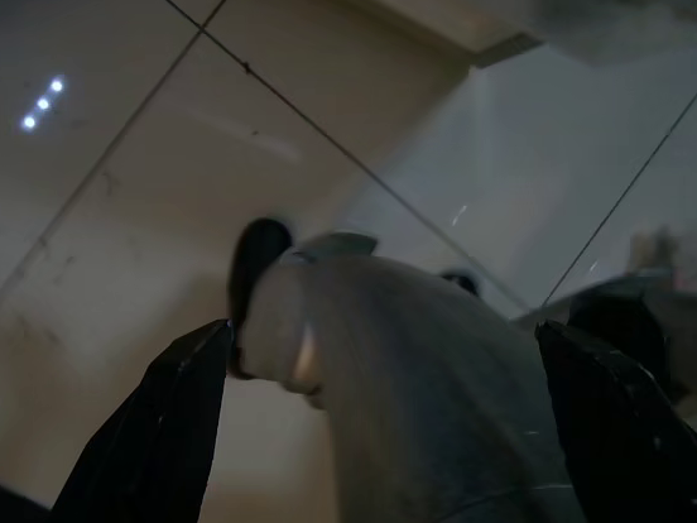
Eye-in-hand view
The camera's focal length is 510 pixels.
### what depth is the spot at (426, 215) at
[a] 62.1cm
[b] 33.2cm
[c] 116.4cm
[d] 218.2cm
a

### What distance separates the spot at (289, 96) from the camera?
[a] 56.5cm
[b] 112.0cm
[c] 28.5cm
a

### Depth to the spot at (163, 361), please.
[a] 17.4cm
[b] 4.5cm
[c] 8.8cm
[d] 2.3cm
c

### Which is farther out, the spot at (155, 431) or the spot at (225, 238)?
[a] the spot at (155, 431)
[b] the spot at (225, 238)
b

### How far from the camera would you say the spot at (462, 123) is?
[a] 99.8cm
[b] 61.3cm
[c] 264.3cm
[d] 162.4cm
b

